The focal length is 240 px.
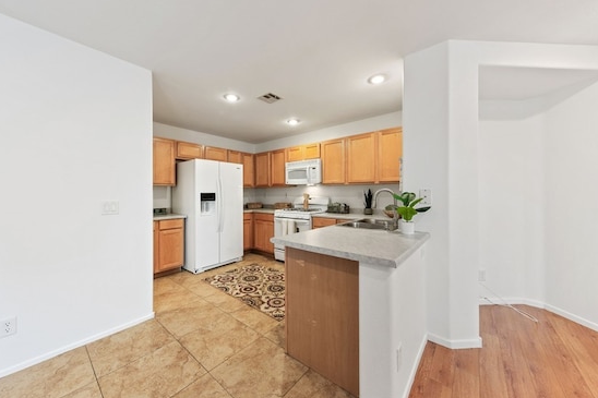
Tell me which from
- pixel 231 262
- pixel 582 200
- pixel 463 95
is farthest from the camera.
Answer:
pixel 231 262

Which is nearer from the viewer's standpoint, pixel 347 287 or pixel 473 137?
pixel 347 287

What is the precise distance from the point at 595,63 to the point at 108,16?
12.4ft

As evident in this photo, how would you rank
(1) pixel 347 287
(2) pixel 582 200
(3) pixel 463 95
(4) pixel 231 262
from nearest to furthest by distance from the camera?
(1) pixel 347 287
(3) pixel 463 95
(2) pixel 582 200
(4) pixel 231 262

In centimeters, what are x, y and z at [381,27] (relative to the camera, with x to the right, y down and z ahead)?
(59, -126, 178)

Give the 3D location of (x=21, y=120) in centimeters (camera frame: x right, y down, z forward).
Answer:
(-198, -56, 155)

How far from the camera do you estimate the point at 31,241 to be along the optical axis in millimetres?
1595

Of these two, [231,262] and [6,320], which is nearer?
[6,320]

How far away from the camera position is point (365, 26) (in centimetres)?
175

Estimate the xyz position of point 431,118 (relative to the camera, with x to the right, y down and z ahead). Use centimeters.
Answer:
(108, -67, 203)

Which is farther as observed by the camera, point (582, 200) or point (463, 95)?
point (582, 200)

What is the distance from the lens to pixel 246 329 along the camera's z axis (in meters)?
2.11

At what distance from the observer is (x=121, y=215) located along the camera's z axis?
2.05m

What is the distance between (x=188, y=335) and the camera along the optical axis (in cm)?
200

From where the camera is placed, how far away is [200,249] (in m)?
3.56

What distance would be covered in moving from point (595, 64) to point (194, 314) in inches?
163

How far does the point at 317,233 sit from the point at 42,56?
2458 mm

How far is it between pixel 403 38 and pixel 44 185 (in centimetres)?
295

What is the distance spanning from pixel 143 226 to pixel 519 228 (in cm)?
389

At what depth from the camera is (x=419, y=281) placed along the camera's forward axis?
6.04 feet

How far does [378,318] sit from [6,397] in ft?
7.38

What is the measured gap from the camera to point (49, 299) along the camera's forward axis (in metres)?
1.68

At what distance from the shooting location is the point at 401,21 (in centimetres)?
171
